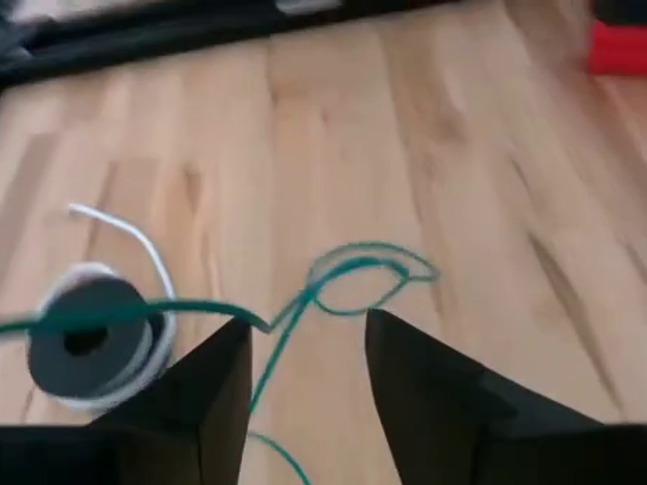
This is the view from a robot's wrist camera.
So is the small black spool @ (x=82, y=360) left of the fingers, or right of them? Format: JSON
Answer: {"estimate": "left"}
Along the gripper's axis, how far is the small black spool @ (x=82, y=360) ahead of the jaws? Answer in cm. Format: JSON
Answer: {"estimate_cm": 9.8}
